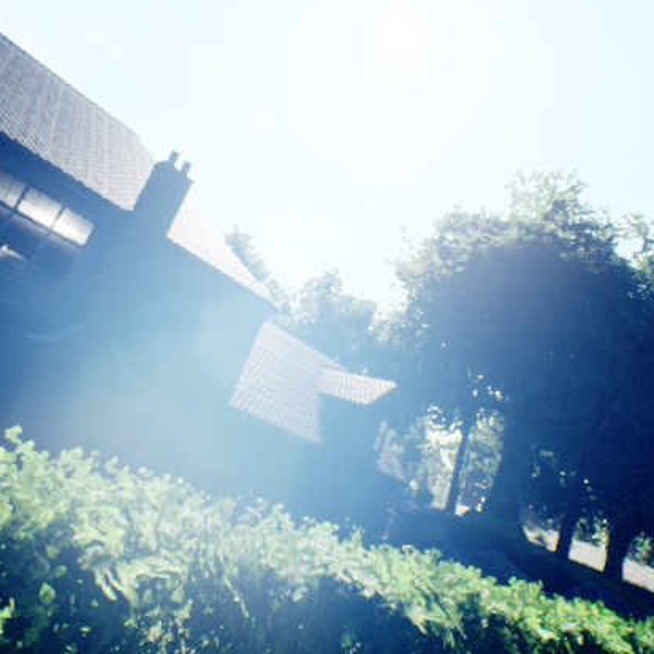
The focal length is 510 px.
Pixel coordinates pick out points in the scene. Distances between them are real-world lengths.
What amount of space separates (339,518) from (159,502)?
54.6 ft

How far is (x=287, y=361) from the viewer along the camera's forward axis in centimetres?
2179

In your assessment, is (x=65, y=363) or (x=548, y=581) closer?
(x=65, y=363)

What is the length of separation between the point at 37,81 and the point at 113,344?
8.82m

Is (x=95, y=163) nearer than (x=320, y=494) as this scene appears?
Yes

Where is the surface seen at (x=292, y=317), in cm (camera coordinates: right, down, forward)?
(-511, -156, 7110)

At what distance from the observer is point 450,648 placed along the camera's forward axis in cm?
682

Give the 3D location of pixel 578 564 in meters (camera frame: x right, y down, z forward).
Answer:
(14.83, 13.97, 33.81)

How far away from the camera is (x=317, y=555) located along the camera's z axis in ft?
16.7

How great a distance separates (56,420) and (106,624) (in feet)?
31.9

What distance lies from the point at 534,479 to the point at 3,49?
57536 millimetres

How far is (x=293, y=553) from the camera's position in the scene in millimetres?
5032

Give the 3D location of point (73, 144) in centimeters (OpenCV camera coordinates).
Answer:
(-705, -506, 1299)

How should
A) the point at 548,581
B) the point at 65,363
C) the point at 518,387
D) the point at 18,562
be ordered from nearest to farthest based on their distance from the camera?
the point at 18,562, the point at 65,363, the point at 548,581, the point at 518,387

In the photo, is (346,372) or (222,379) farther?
(346,372)

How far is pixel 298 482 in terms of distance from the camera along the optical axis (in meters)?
18.6

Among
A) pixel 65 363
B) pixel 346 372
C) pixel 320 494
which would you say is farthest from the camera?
pixel 346 372

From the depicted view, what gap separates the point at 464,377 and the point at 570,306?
11009 mm

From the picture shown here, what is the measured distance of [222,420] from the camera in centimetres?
1600

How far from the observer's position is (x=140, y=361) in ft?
45.3

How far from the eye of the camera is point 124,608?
3.58 m

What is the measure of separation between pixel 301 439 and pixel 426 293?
3778cm

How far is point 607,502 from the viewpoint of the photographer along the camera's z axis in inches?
2139
